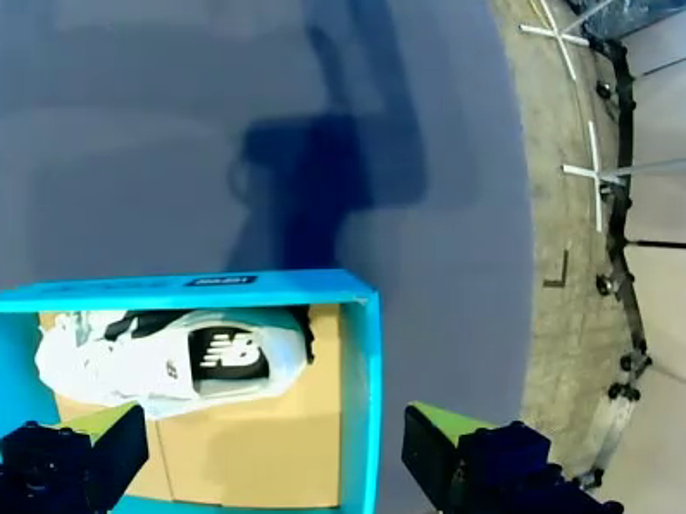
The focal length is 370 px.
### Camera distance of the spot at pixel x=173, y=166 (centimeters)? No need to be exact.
34

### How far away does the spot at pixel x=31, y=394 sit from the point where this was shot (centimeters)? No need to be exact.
28

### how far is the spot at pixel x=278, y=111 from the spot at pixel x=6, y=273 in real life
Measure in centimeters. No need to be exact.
39

